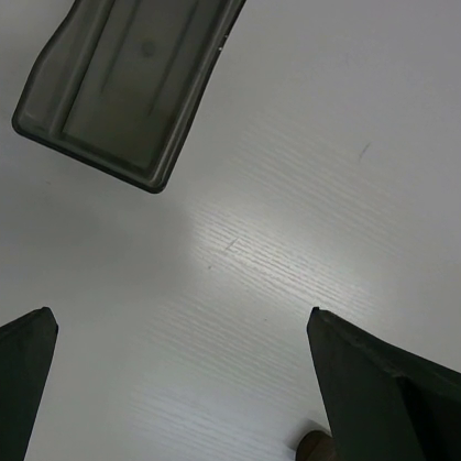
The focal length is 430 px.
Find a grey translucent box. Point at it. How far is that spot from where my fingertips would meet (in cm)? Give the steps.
Where the fingertips would meet: at (179, 318), depth ≈ 14.9 cm
Grey translucent box: at (112, 94), depth ≈ 26.7 cm
Forward = object depth - fingertip depth = 26.7 - 14.9 = 11.8 cm
Right of the fingertips ≈ -4.7 cm
Down from the fingertips ≈ -12.5 cm
Distance = sqrt(forward^2 + right^2 + down^2) = sqrt(11.8^2 + (-4.7)^2 + (-12.5)^2) = 17.8 cm
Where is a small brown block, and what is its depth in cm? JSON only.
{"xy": [316, 456], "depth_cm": 32.0}
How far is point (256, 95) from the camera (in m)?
0.28
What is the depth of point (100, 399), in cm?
30.3
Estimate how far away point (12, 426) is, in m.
0.12
